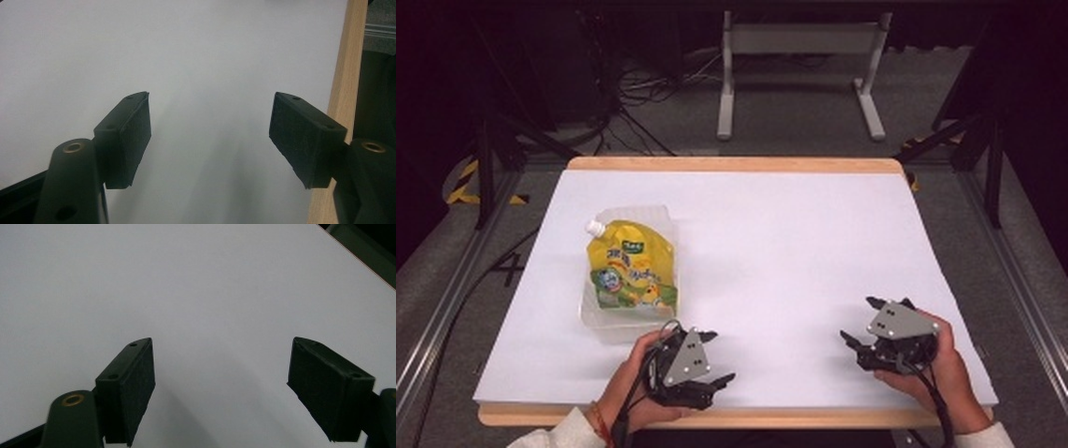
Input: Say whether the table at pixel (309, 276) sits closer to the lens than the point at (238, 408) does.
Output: no
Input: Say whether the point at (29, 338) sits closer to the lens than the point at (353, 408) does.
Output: no
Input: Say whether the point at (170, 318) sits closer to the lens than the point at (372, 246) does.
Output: yes
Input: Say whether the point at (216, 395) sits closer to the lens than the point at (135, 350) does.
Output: no
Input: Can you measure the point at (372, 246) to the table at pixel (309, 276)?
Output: 155.2cm
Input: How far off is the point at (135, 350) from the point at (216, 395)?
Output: 8.7cm
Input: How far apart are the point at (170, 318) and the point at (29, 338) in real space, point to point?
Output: 9.2cm
